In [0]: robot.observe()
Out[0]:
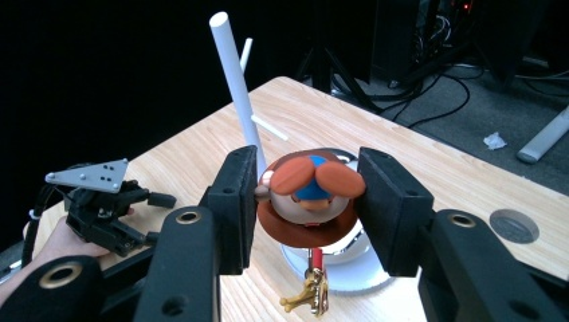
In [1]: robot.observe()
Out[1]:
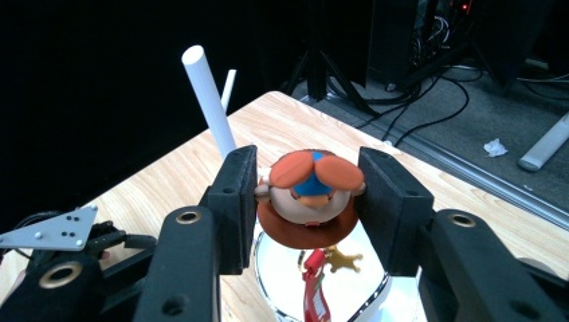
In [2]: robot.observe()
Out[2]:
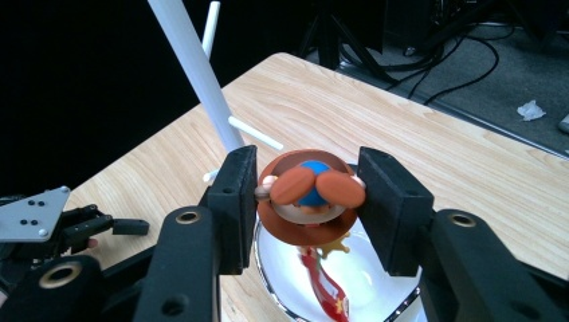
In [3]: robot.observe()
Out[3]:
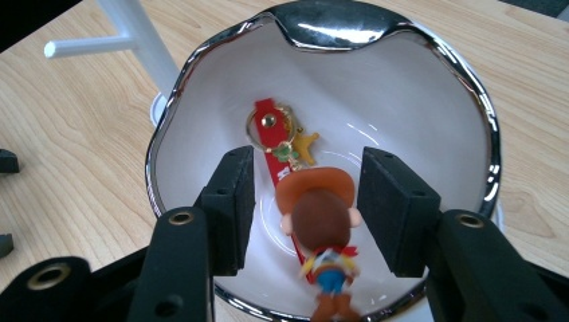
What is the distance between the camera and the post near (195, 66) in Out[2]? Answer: 8.4 inches
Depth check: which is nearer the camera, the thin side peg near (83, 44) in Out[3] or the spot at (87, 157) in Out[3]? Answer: The thin side peg near (83, 44) in Out[3]
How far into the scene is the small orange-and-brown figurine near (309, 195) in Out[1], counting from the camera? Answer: 3.7 inches
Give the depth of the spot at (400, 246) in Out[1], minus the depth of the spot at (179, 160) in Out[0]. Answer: -18.7 inches
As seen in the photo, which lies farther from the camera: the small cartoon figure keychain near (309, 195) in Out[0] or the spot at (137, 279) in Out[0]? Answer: The small cartoon figure keychain near (309, 195) in Out[0]
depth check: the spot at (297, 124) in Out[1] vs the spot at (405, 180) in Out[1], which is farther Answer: The spot at (297, 124) in Out[1]
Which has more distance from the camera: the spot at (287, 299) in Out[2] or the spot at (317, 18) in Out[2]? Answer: The spot at (317, 18) in Out[2]
